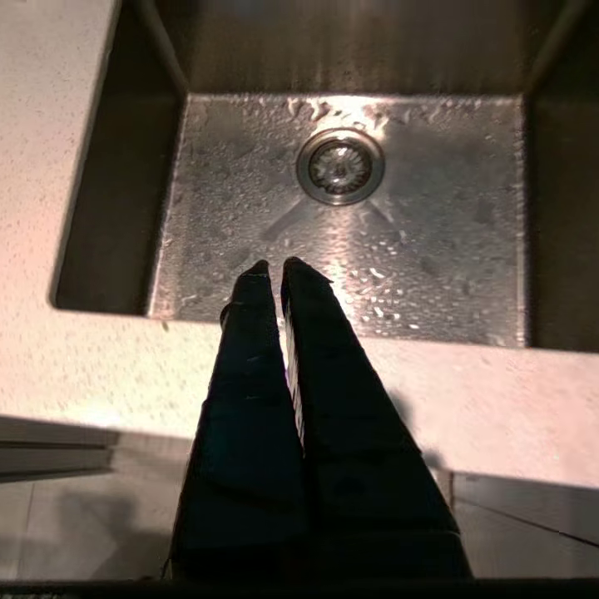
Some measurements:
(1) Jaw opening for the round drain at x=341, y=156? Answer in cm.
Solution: 11.3
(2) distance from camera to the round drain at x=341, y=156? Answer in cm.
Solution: 70.5
